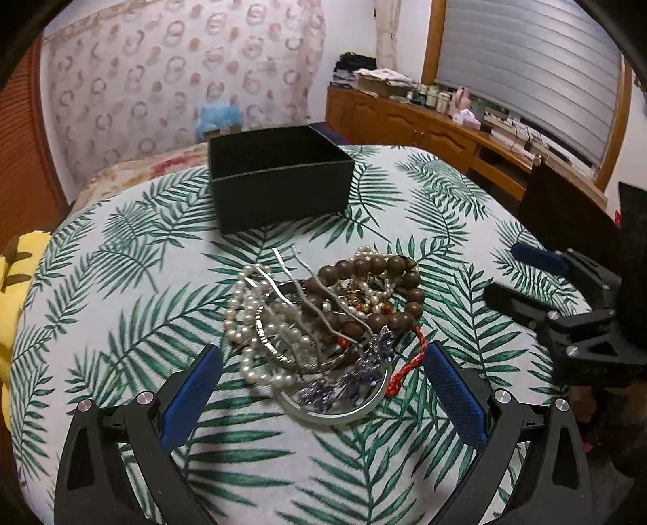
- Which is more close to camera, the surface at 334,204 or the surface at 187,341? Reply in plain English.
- Of the surface at 334,204 and the surface at 187,341, the lower depth value goes to the surface at 187,341.
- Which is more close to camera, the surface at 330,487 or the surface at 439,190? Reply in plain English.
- Of the surface at 330,487 and the surface at 439,190, the lower depth value goes to the surface at 330,487.
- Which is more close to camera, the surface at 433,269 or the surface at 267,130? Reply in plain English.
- Of the surface at 433,269 and the surface at 267,130, the lower depth value goes to the surface at 433,269.
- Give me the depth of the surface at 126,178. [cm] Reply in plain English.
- Measured from the camera, the surface at 126,178 is 85.2 cm away.
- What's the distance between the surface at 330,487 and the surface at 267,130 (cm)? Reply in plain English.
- A straight line from the surface at 330,487 to the surface at 267,130 would be 33.8 cm long.
